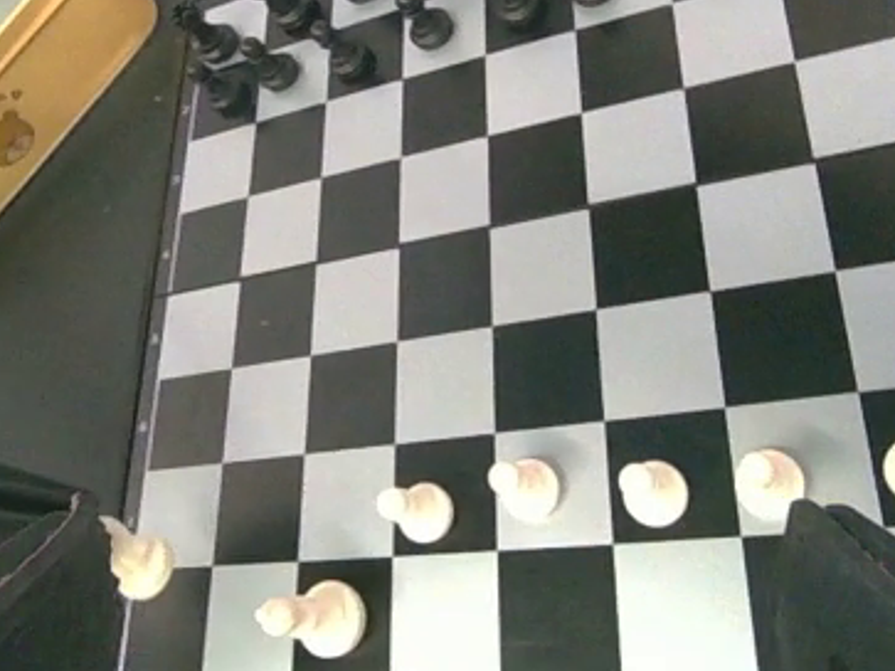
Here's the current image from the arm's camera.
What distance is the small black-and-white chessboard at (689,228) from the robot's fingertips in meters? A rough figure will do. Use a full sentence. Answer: The gap from the gripper tips to the small black-and-white chessboard is around 0.19 m.
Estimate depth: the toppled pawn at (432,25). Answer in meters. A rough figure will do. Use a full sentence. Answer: In this image, the depth of the toppled pawn at (432,25) is roughly 0.33 m.
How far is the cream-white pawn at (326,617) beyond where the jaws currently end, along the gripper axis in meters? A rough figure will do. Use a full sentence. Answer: For the fingertips to be even with the cream-white pawn at (326,617), the arm must advance 0.11 m.
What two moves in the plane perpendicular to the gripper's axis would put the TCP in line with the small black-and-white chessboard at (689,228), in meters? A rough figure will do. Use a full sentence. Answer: In the end effector's frame, pointing the fingers straight at the small black-and-white chessboard at (689,228) calls for a shift of 0.07 m to the right and 0.05 m down.
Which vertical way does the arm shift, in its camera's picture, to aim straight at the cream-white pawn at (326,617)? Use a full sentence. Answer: Going by the hand-eye camera, the hand must shift toward the cream-white pawn at (326,617) down.
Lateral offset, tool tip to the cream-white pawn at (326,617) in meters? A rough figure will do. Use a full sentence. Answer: The lateral offset of the cream-white pawn at (326,617) from the gripper fingertips is 0.03 m to the left.
